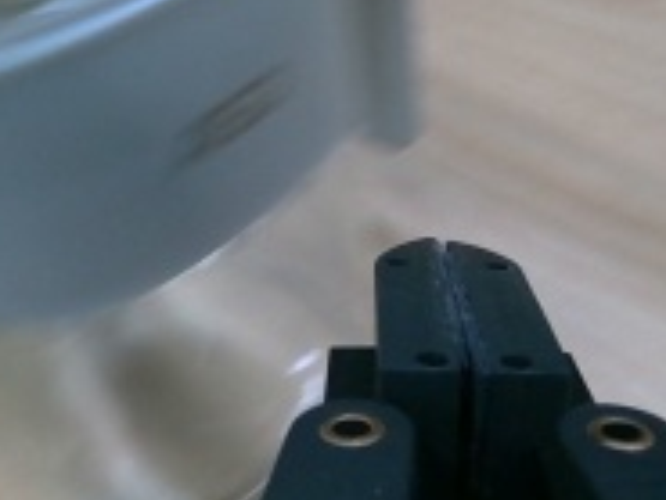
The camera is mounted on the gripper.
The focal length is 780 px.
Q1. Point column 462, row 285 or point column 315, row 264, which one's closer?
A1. point column 462, row 285

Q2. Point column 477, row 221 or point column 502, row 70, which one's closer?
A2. point column 477, row 221

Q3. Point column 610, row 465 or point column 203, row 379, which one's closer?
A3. point column 610, row 465

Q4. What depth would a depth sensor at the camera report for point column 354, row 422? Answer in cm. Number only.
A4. 7.3

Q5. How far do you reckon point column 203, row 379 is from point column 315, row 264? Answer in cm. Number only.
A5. 4.2

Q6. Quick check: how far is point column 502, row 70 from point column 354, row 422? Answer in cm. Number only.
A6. 20.0

